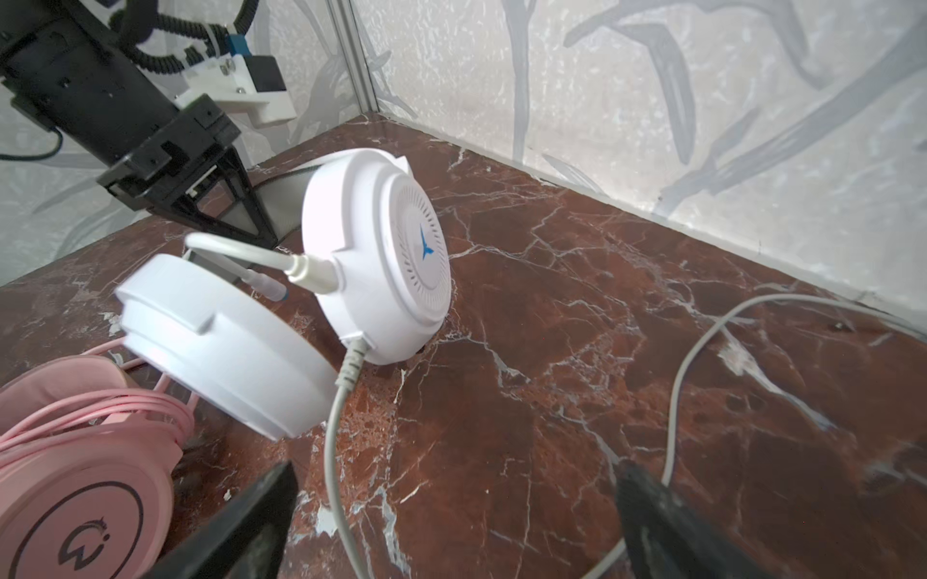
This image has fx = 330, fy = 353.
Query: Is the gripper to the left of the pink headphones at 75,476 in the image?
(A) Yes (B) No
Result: B
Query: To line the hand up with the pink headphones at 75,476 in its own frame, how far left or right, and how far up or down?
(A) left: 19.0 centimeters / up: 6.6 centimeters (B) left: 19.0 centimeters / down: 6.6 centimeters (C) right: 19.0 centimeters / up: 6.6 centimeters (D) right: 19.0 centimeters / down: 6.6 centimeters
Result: B
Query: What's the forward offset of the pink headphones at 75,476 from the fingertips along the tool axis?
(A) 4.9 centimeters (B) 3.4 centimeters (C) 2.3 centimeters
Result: A
